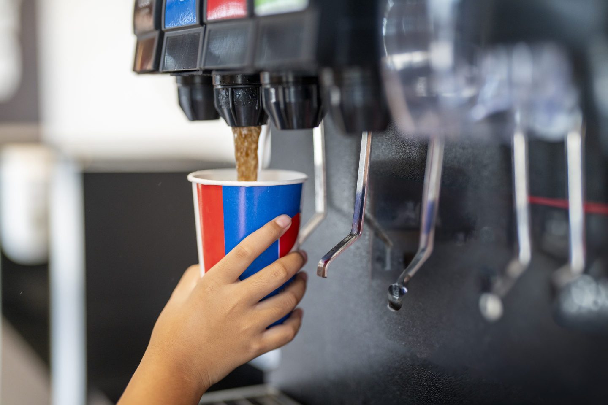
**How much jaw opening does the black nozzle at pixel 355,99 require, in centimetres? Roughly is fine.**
5 cm

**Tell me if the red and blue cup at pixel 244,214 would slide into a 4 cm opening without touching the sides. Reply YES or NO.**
NO

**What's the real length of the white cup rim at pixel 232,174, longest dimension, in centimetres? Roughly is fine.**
9 cm

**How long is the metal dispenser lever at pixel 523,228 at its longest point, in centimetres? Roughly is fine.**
13 cm

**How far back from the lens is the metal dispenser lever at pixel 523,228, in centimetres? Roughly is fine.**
51 cm

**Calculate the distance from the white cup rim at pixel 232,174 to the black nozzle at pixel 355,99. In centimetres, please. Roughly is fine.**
20 cm

